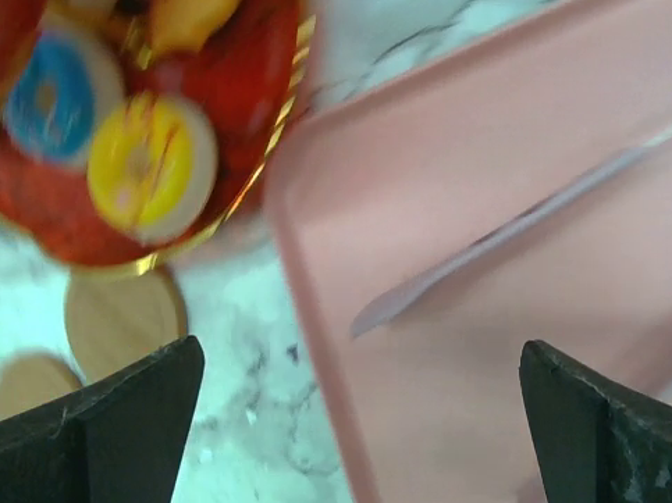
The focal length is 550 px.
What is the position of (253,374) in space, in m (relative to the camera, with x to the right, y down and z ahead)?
(-0.043, 0.065, 0.287)

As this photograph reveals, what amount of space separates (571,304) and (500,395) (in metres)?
0.049

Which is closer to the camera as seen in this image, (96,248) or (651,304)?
(651,304)

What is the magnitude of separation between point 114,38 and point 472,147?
19.6cm

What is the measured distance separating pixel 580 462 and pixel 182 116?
0.746 feet

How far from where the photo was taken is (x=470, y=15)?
0.738ft

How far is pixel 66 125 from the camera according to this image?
28.7 cm

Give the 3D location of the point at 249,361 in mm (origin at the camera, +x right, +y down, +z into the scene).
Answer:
(-45, 58, 287)

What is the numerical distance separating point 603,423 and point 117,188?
0.239 m

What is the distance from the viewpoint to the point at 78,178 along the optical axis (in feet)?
1.046

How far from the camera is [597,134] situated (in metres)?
0.202

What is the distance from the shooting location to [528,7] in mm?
215

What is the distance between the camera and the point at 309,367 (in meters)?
0.271

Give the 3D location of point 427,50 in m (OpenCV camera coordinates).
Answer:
(0.039, -0.085, 0.235)

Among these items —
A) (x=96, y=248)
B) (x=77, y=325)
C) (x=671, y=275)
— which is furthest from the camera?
(x=77, y=325)

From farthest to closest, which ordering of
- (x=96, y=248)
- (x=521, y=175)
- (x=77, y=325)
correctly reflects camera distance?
1. (x=77, y=325)
2. (x=96, y=248)
3. (x=521, y=175)

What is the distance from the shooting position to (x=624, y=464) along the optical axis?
0.268 ft

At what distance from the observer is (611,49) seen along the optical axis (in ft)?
0.651

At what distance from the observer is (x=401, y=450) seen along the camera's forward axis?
0.812 feet

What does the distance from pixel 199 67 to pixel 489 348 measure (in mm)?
196

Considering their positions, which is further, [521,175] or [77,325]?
[77,325]

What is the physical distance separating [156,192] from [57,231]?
0.279ft

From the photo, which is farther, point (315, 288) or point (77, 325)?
point (77, 325)
